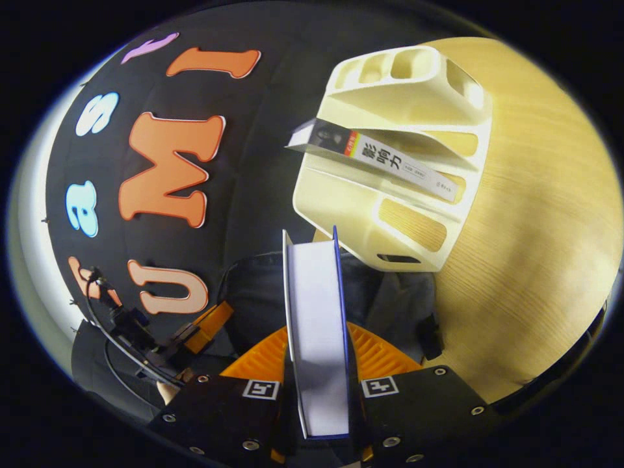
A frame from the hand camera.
which of the spot at (377, 124) and the spot at (166, 234) does the camera see from farther away
the spot at (166, 234)
which of the spot at (154, 260) and the spot at (474, 312) does the camera see from farther away
the spot at (154, 260)
which of the spot at (422, 176) and the spot at (229, 149) does the camera see from farther away
the spot at (229, 149)
If I'm looking through this camera, how far away is the spot at (308, 342) (centimetres)?
about 10.6 cm
Work out how far the spot at (308, 342) is from the spot at (422, 176). (in centimetres)
about 24.0 cm
Estimate the distance that separates the spot at (377, 124) and the spot at (229, 149). (in centimetres)
about 41.8 cm
